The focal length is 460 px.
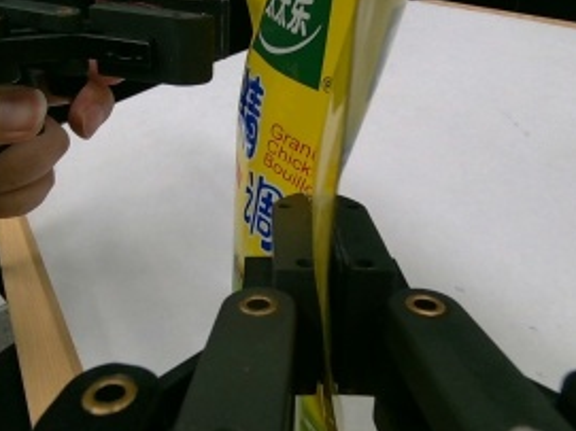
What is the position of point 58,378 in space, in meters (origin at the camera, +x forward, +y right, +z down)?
(0.232, -0.118, 0.084)

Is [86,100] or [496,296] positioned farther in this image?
[496,296]

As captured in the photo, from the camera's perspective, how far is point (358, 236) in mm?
89

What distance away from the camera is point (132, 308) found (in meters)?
0.26

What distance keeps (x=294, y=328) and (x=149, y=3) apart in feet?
0.50

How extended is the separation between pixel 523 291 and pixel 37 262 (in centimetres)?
29.5

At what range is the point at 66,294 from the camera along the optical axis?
0.28 meters

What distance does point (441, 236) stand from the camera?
261 mm

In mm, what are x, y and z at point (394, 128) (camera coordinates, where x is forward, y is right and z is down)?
(357, 81, -67)

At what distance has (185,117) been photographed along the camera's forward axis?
1.428 feet

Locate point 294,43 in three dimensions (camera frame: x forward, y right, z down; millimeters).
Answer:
(104, 1, -39)

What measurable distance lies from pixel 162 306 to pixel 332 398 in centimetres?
19.0

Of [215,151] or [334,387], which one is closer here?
[334,387]

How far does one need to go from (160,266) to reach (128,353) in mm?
62

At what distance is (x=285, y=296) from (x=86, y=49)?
4.71 inches

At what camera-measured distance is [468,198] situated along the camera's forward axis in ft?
0.93

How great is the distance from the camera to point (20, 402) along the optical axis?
27.9 centimetres

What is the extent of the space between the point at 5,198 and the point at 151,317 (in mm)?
95

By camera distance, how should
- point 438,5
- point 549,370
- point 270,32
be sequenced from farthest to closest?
point 438,5 → point 549,370 → point 270,32

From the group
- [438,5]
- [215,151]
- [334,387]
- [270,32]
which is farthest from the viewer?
[438,5]

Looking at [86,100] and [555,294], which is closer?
[86,100]

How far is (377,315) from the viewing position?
77 mm

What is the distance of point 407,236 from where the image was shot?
0.871 feet
